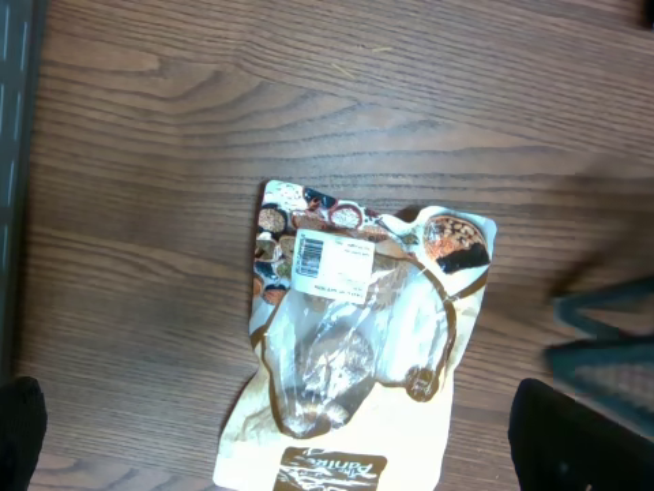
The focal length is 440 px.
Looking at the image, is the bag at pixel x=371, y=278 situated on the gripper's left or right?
Right
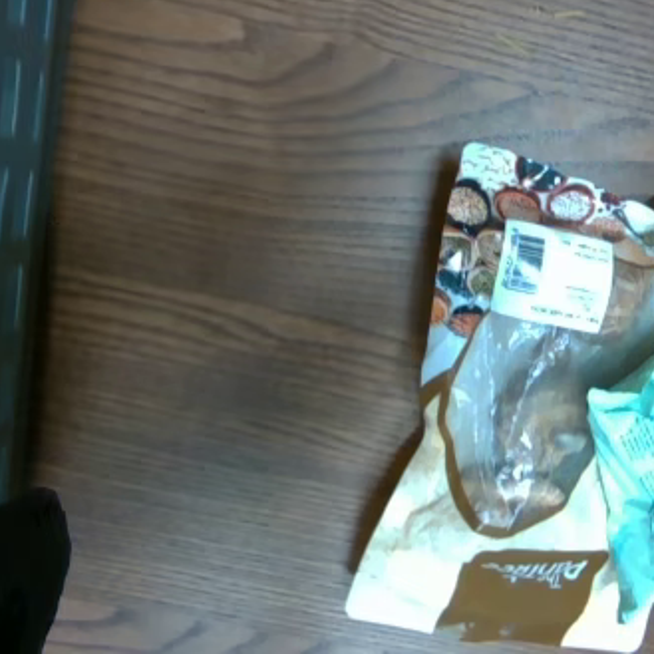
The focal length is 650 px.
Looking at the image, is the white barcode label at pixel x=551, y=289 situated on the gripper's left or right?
Right
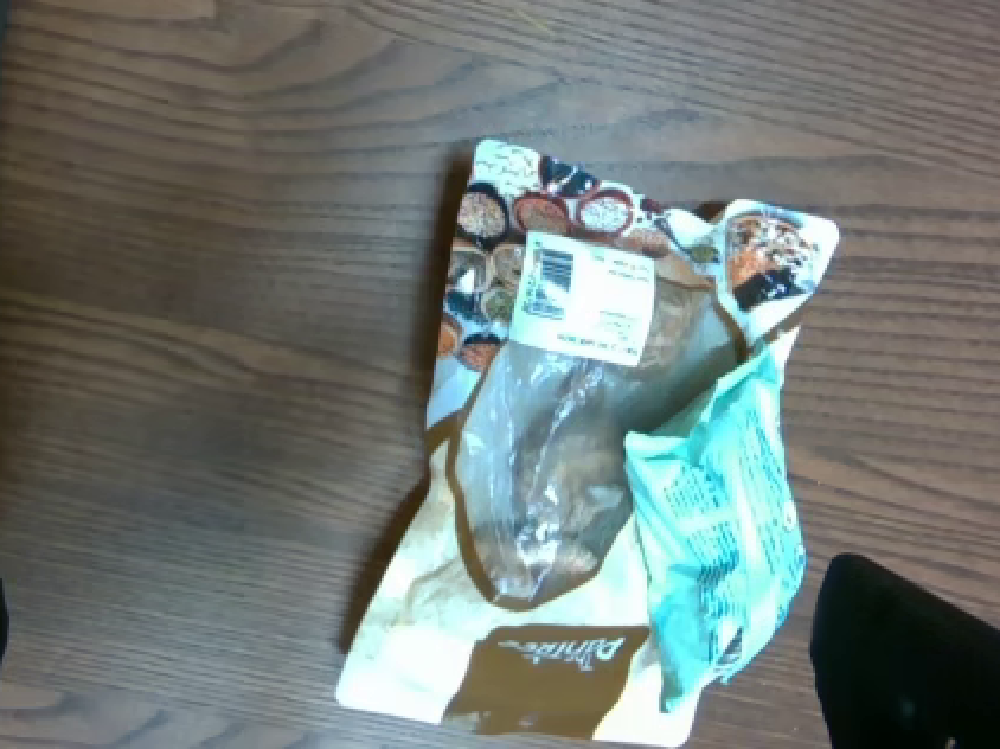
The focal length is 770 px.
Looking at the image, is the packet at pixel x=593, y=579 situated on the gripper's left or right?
Right
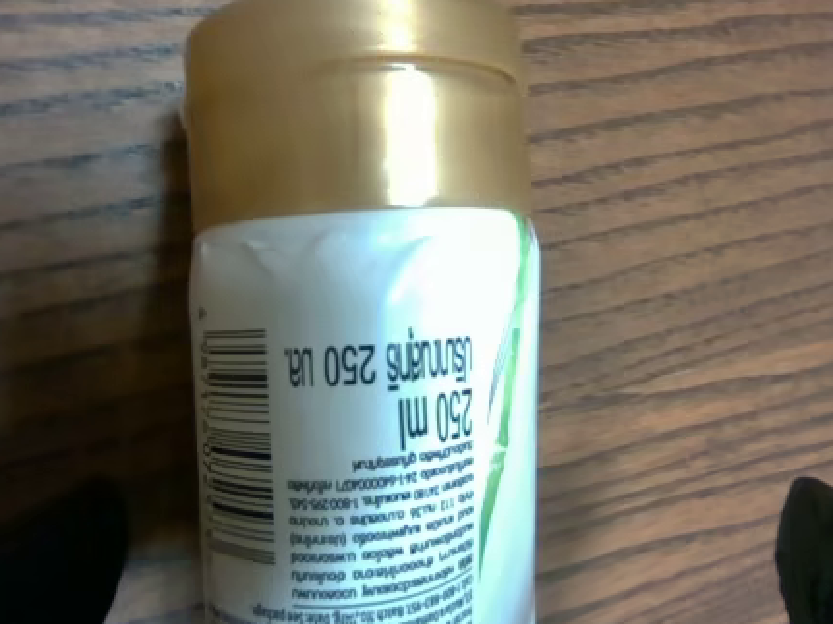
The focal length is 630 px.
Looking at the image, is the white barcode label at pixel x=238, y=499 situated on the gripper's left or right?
Left
